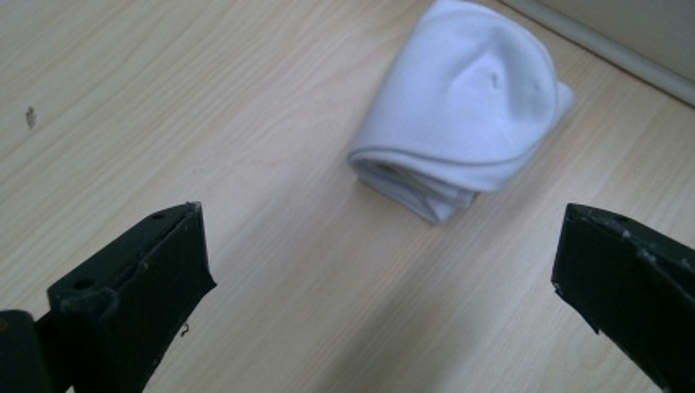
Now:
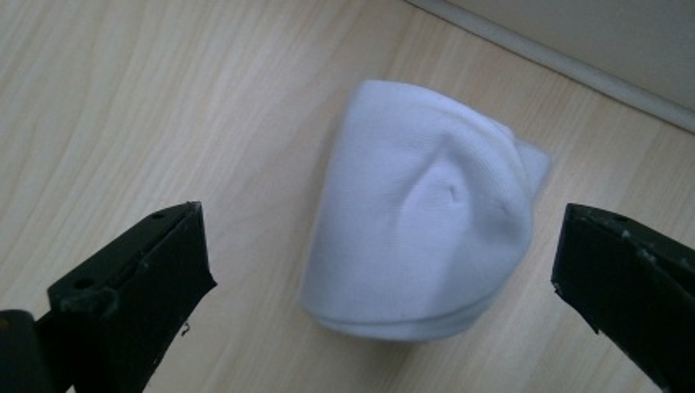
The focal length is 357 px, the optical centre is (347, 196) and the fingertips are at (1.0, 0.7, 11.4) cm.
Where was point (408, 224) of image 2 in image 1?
[456, 97]
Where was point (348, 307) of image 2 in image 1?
[397, 136]
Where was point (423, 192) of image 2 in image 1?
[471, 75]
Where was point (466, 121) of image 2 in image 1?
[512, 25]
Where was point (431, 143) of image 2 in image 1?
[485, 34]
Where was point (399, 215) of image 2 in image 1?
[451, 86]
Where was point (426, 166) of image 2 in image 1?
[477, 54]
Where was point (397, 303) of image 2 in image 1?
[437, 144]
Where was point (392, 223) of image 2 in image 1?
[445, 90]
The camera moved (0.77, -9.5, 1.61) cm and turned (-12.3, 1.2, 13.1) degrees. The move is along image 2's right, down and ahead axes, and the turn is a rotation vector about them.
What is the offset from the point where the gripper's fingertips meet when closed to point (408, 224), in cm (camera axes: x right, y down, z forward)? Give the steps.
In image 1: (456, 97)
Lens distortion: small
Corrected for the turn = (456, 97) rotated by (12.3, -1.2, -13.1) degrees = (421, -15)
Shift in y = -15 - 224 = -239 px
Pixels from centre = -15 - 196 = -211 px
Depth = (focal length * move down - pixels from centre * move ahead) / shift = (357 * (-9.5) - (-211) * 1.61) / (-239) = (-3391.5 - (-339.71)) / (-239) = -3051.79 / (-239) = 12.8 cm
Right of the camera = (x - centre x) * depth / focal length = (408 - 347) * 12.8 / 357 = 2.2 cm
Down from the camera = (y - centre y) * depth / focal length = (224 - 196) * 12.8 / 357 = 1.0 cm
From the fingertips = (right, down, depth) - fingertips = (2.2, 1.0, 12.8) - (1.0, 0.7, 11.4) = (1.2, 0.3, 1.4) cm
Would closing now pinch that exact spot? maybe
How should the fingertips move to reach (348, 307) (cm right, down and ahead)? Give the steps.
In image 1: (397, 136)
Lens distortion: small
Corrected for the turn = (397, 136) rotated by (12.3, -1.2, -13.1) degrees = (368, 44)
Shift in y = 44 - 307 = -263 px
Pixels from centre = 44 - 196 = -152 px
Depth = (focal length * move down - pixels from centre * move ahead) / shift = (357 * (-9.5) - (-152) * 1.61) / (-263) = (-3391.5 - (-244.72)) / (-263) = -3146.78 / (-263) = 12.0 cm
Right of the camera = (x - centre x) * depth / focal length = (348 - 347) * 12.0 / 357 = 0.0 cm
Down from the camera = (y - centre y) * depth / focal length = (307 - 196) * 12.0 / 357 = 3.7 cm
From the fingertips = (right, down, depth) - fingertips = (0.0, 3.7, 12.0) - (1.0, 0.7, 11.4) = (-1.0, 3.0, 0.6) cm
Would closing now pinch that exact spot? no
